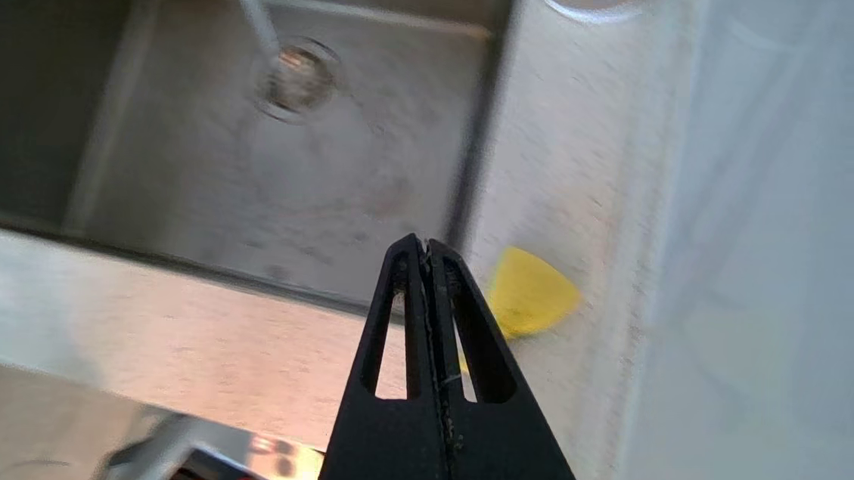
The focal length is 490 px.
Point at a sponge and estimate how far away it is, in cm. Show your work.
Position in the image: (530, 291)
Edges: (506, 248), (549, 327)
Size in pixels = √((549 - 506)² + (327 - 248)²) = 90 px
Actual size ≈ 6.4 cm
Distance from the camera = focal length × actual size / size in pixels = 490 × 6.4 / 90 = 34.8 cm
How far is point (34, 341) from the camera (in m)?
0.392
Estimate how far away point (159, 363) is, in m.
0.381
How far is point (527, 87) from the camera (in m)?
0.382
